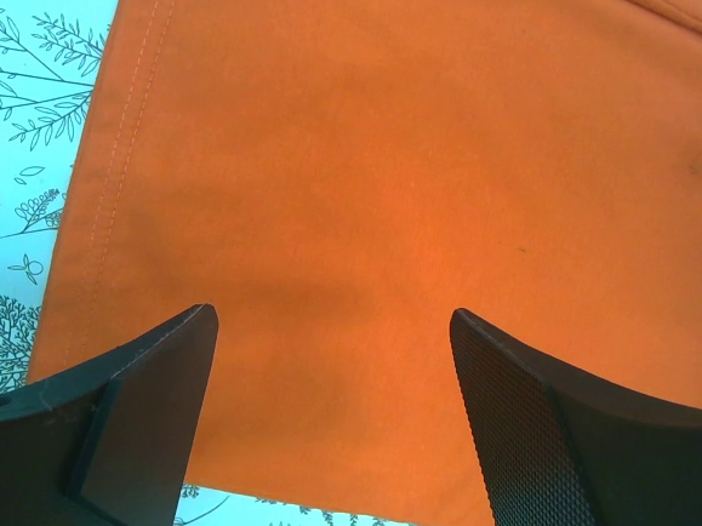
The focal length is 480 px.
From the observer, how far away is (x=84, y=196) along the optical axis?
19.0 cm

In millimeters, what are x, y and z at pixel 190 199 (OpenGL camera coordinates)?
(-68, 27, -198)

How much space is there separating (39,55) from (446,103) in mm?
171

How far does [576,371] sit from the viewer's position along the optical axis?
95 mm

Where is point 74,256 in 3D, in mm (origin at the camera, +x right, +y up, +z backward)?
(-114, 3, -191)

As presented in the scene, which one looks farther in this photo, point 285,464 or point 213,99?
point 285,464

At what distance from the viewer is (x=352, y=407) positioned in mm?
224

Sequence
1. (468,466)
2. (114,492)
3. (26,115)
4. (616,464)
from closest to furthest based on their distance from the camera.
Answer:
(616,464) → (114,492) → (26,115) → (468,466)

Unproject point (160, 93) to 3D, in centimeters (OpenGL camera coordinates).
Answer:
(-7.8, 6.9, -19.1)

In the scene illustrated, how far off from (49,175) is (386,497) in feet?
0.69

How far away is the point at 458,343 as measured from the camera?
14.0 centimetres

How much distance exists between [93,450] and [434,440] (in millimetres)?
189

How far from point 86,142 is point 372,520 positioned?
0.22m

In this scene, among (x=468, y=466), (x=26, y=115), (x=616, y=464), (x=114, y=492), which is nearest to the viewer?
(x=616, y=464)

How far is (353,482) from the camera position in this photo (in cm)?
22.9

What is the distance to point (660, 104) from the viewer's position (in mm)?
239

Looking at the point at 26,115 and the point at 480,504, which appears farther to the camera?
the point at 480,504

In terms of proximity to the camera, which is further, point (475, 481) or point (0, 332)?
point (475, 481)

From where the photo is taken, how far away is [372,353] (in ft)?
0.73

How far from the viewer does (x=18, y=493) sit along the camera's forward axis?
2.34 inches

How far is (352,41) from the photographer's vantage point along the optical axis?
20.5 centimetres

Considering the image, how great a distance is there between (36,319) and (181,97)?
0.11 m

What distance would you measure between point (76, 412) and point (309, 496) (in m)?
0.18
